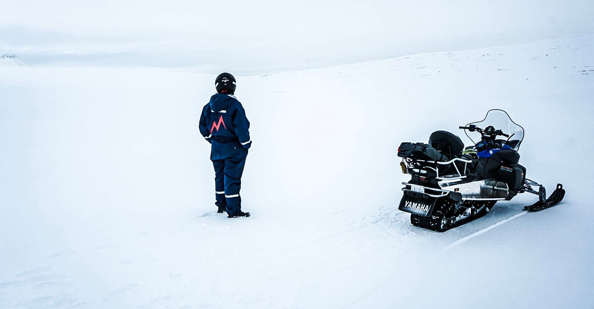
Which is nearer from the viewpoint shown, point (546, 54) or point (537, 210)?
point (537, 210)

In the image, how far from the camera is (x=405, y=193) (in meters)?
4.75

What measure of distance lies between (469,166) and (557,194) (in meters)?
1.56

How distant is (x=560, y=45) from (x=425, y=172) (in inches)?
1194

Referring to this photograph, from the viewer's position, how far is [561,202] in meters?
5.57

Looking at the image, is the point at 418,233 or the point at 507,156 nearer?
the point at 418,233

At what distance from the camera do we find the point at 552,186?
6.61 metres

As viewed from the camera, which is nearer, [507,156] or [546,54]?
[507,156]

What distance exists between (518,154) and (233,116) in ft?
12.3

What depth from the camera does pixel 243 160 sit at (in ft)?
16.5

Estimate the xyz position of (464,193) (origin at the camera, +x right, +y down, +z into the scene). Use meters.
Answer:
(1.96, 0.45, 4.64)

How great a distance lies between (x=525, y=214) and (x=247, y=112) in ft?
43.2

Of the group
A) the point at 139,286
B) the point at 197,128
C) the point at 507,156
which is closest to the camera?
the point at 139,286

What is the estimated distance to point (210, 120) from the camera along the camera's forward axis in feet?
16.3

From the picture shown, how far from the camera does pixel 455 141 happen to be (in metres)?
4.59

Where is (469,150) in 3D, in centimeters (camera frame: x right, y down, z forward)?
(233, -6, 538)

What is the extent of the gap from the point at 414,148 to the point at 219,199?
2.49 metres

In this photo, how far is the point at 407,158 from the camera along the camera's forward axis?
4684mm

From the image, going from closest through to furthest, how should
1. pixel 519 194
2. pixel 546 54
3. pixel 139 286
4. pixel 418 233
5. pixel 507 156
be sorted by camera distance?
pixel 139 286
pixel 418 233
pixel 507 156
pixel 519 194
pixel 546 54

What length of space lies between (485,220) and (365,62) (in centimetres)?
3709

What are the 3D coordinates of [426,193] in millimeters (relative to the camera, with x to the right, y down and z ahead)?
(1476, 439, 4520)

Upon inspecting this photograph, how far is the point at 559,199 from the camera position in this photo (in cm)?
546

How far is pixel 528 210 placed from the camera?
522cm
